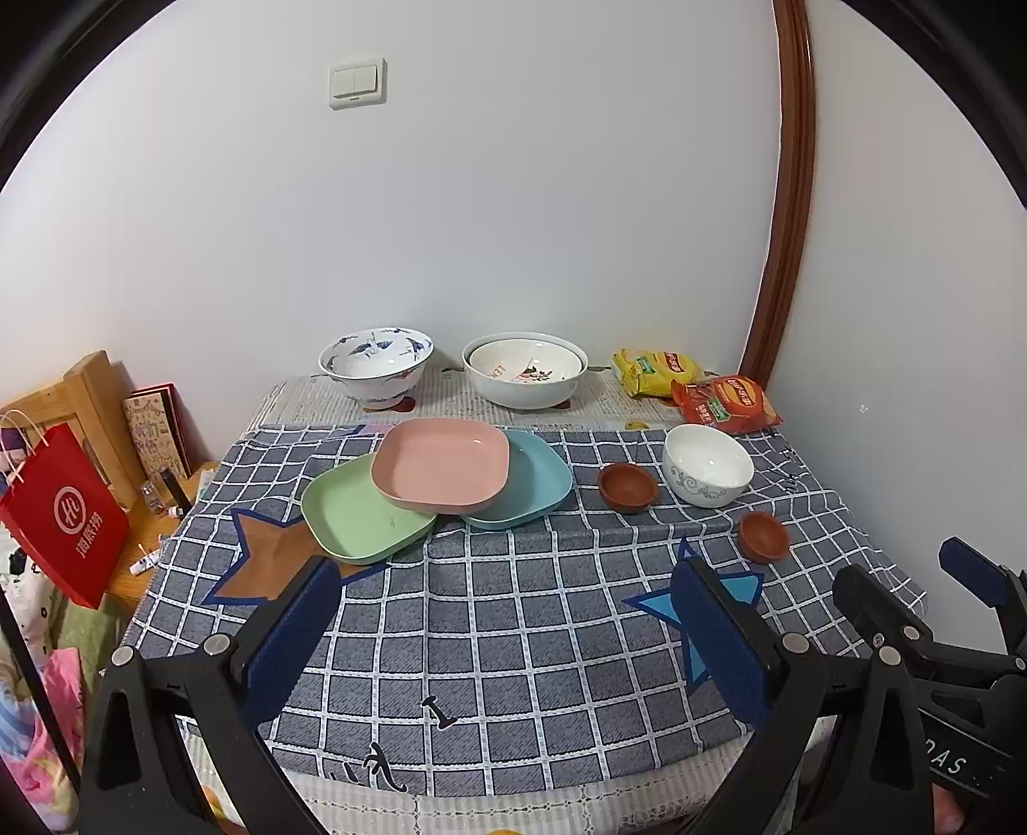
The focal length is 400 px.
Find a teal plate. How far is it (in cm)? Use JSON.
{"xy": [540, 480], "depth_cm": 47.1}
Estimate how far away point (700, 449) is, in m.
0.48
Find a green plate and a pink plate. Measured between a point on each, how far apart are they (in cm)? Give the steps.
Green plate: at (354, 523), depth ≈ 40.6 cm
Pink plate: at (440, 465), depth ≈ 44.1 cm
Gap in the image plane ≈ 11.2 cm
Depth gap = 44.1 - 40.6 = 3.5 cm
Straight-line distance = sqrt(gap in the image plane^2 + depth gap^2) = sqrt(11.2^2 + 3.5^2) = 11.7 cm
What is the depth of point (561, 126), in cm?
47.8
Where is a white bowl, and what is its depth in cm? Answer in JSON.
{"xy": [707, 467], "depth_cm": 47.5}
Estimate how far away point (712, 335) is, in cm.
73.2
